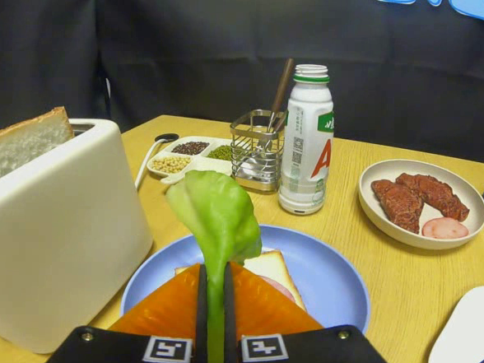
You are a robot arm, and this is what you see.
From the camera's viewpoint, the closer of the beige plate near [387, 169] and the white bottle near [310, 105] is the white bottle.
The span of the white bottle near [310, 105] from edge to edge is 2.1 in.
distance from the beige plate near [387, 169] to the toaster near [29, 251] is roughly 18.3 in
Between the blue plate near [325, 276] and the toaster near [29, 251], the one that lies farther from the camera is the blue plate.
